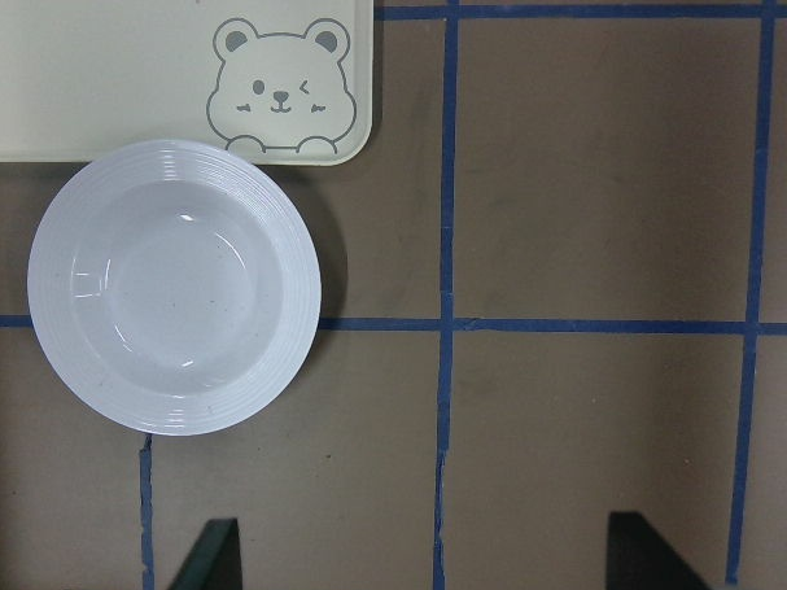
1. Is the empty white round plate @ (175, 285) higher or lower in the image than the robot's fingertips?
higher
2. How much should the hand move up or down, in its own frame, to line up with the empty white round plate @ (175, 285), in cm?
up 4.9 cm
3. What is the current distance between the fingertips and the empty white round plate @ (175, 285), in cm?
37.1 cm
